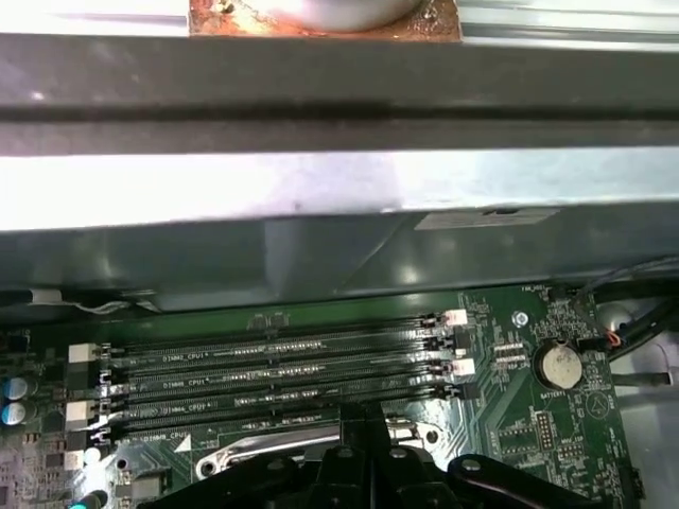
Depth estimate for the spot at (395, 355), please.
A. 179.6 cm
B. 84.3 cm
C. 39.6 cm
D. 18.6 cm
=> D
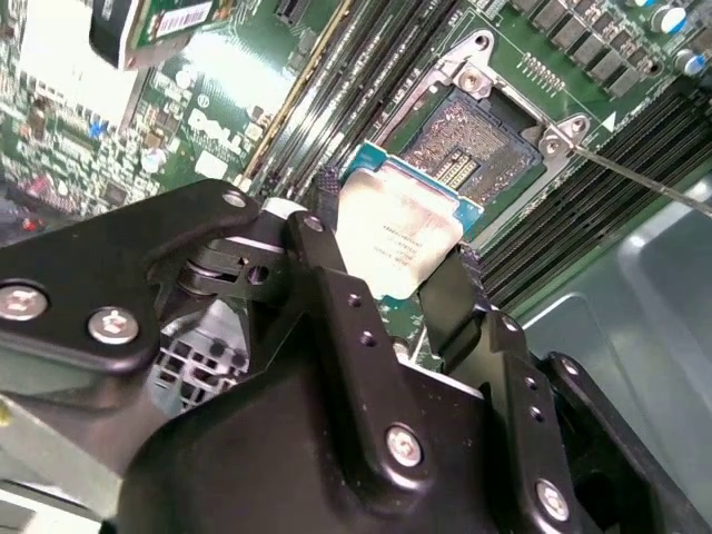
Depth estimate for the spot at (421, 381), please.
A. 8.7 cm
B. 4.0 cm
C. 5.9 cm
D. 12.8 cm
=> A
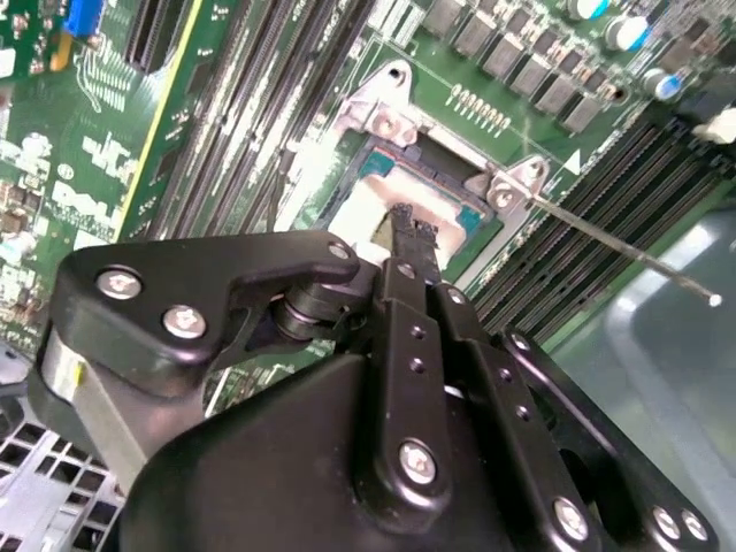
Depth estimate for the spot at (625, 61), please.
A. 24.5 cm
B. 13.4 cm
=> B
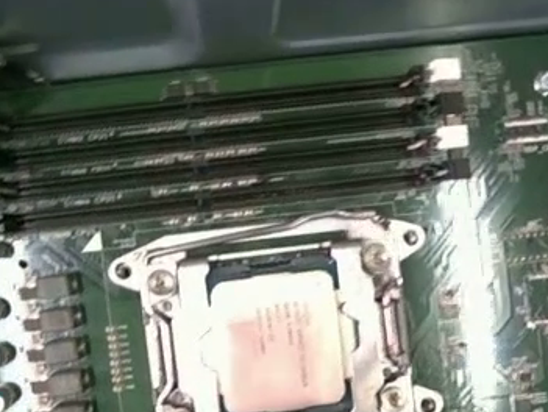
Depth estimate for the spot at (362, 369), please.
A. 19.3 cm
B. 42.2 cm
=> A
